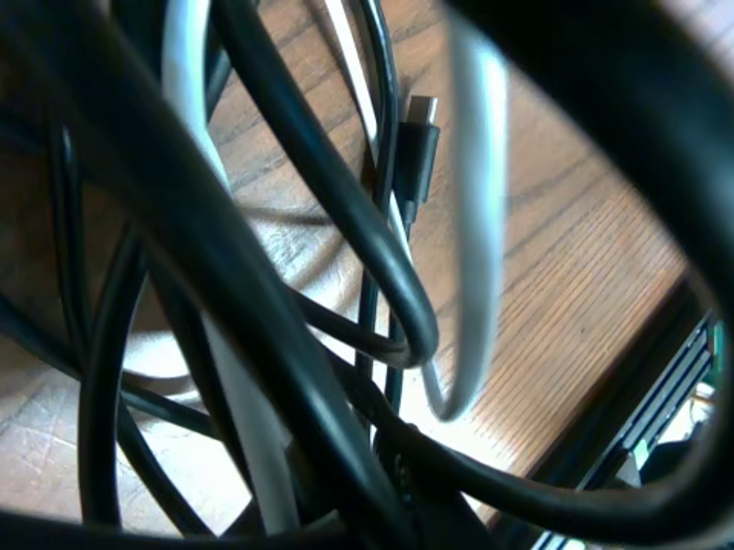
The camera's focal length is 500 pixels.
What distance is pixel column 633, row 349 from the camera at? About 27.2 centimetres.
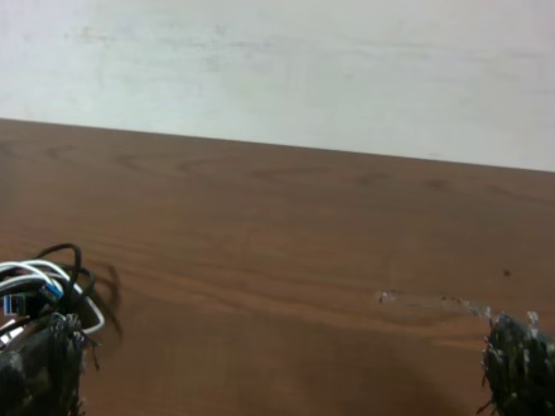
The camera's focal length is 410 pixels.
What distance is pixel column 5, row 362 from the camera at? About 7.2 centimetres.
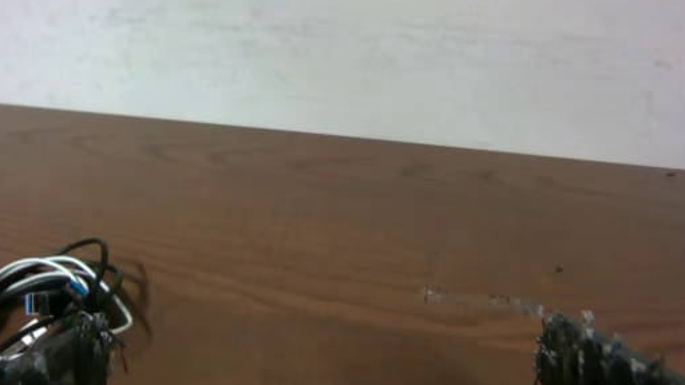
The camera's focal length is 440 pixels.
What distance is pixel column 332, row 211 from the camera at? About 44.2 centimetres.
